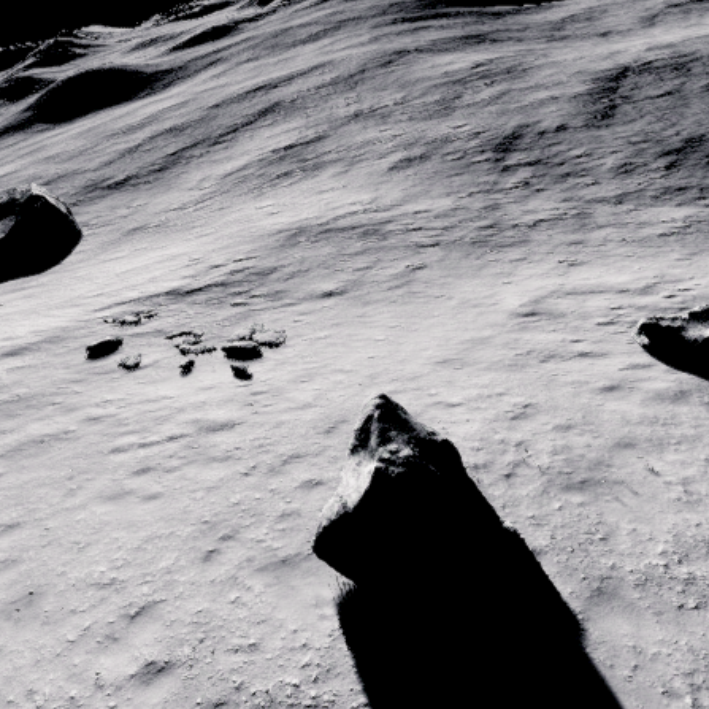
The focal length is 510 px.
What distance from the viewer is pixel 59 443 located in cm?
1259

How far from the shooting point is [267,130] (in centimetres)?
6157

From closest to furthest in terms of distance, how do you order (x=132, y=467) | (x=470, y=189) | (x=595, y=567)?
(x=595, y=567), (x=132, y=467), (x=470, y=189)

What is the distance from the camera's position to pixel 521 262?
22.9 m

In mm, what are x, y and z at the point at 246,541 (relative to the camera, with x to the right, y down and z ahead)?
(-1977, 3361, 9147)

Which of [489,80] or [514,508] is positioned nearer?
[514,508]

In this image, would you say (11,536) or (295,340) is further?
(295,340)

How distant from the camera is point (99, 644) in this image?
298 inches

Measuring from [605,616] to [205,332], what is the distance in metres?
15.8

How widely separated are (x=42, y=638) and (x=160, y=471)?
3892 millimetres

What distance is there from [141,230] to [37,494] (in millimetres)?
36752

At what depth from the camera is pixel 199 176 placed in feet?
177

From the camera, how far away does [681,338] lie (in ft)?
47.7

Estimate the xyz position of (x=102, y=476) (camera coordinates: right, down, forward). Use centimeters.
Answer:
(-571, 273, 1116)

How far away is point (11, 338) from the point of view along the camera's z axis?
20700 mm

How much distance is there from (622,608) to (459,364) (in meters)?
8.23

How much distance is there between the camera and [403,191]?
34.4 m

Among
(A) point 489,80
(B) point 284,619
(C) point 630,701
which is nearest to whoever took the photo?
(C) point 630,701

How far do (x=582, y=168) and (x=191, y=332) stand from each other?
27959 millimetres

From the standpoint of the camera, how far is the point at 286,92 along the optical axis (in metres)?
75.0

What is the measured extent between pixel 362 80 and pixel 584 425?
70.0 meters

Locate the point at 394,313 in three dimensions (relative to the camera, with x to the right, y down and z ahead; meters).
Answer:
(1.43, -1.60, 19.33)

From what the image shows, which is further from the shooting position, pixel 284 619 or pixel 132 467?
pixel 132 467
